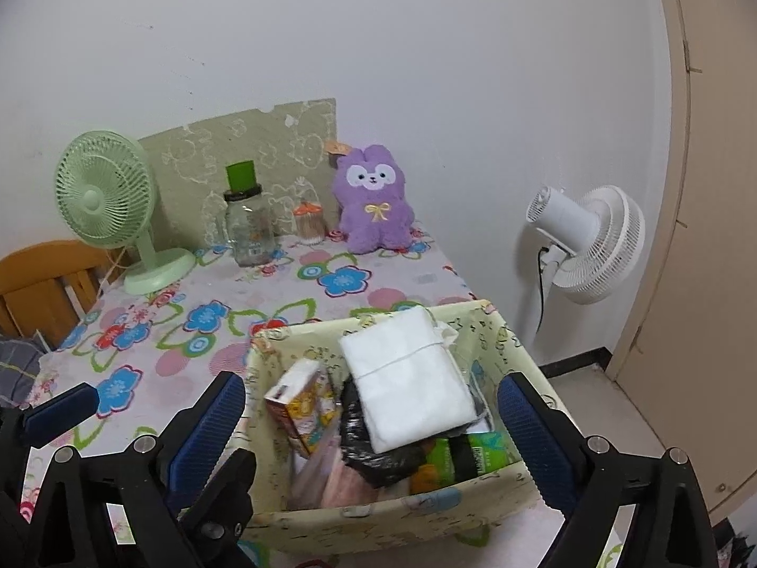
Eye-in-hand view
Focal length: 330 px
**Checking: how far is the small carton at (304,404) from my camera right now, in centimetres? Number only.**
21.5

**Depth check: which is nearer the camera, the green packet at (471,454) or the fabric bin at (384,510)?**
fabric bin

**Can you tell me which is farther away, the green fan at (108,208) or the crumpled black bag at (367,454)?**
green fan

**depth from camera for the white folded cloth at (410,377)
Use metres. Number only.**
0.205

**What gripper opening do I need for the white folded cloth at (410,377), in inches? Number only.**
2.7

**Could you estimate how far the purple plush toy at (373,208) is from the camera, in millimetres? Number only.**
565

